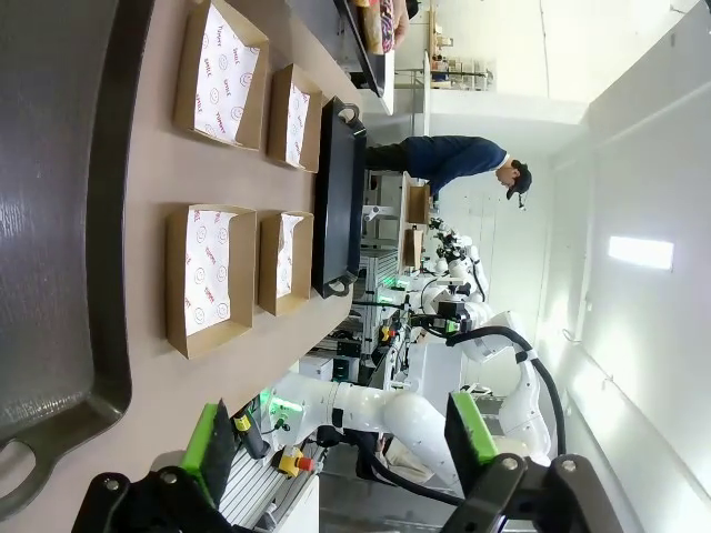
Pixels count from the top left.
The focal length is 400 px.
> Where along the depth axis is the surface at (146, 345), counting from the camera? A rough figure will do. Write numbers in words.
thirty-four centimetres
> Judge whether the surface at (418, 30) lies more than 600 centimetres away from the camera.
no
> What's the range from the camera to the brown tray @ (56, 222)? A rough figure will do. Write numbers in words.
twenty-three centimetres
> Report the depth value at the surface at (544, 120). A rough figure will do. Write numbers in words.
four hundred nine centimetres
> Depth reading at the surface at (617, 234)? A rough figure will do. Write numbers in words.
three hundred two centimetres
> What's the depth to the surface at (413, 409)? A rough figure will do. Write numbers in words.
eighty-seven centimetres
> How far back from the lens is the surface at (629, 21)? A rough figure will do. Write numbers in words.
three hundred forty-two centimetres
